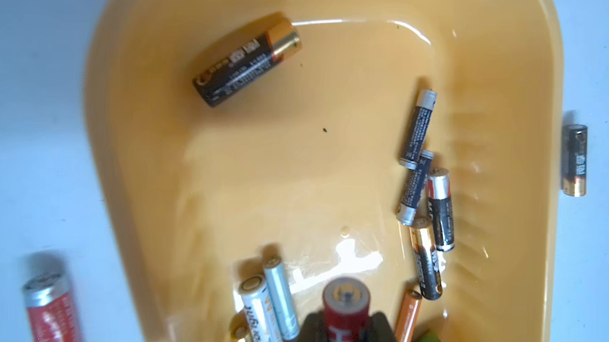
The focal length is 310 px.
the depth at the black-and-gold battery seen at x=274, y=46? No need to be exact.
~13 cm

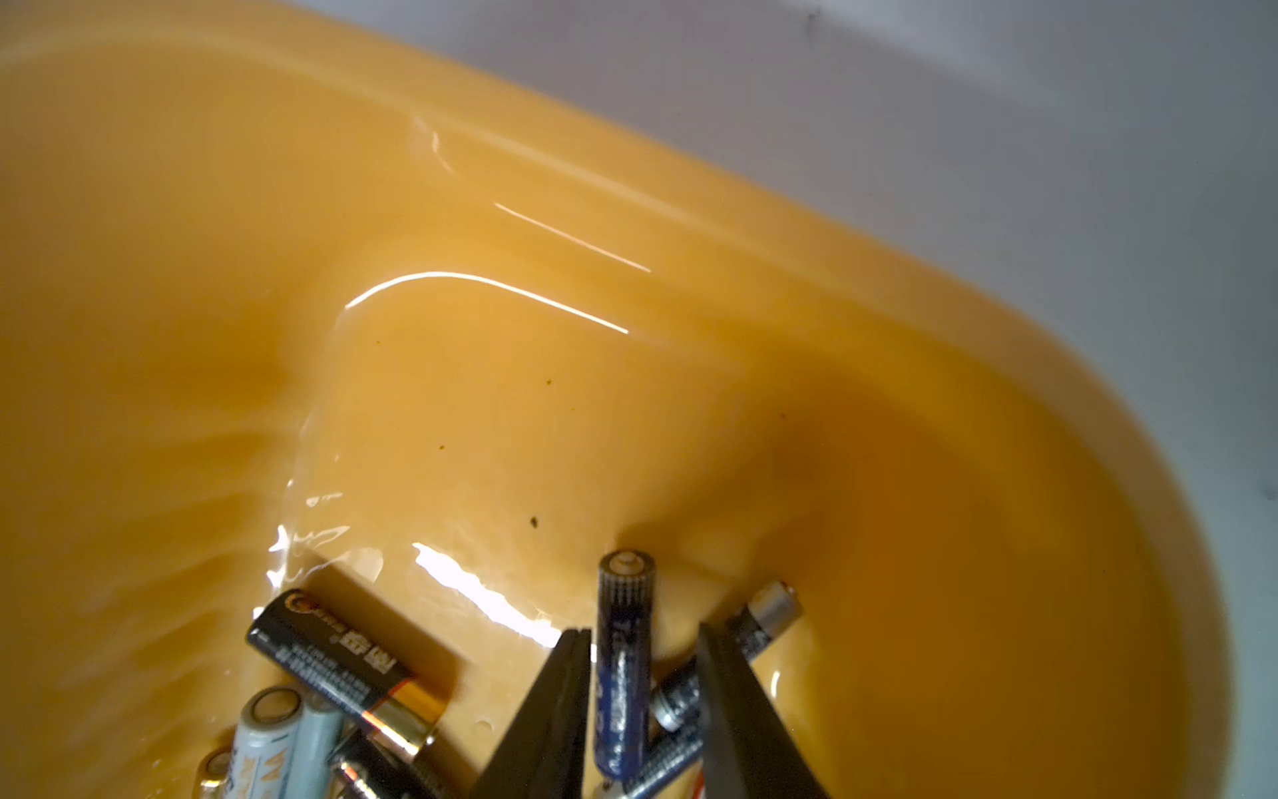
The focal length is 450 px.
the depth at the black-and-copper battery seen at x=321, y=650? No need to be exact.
~11 cm

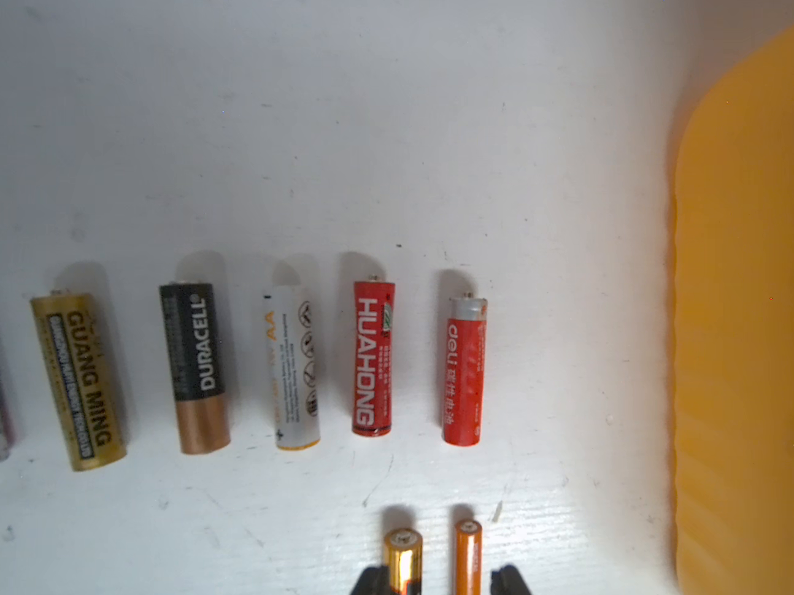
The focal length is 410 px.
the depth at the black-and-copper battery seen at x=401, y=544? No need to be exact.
~14 cm

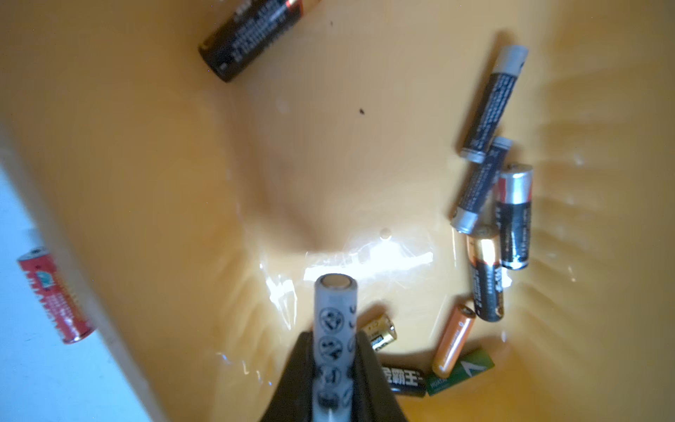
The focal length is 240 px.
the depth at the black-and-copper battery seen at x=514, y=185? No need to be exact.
~10 cm

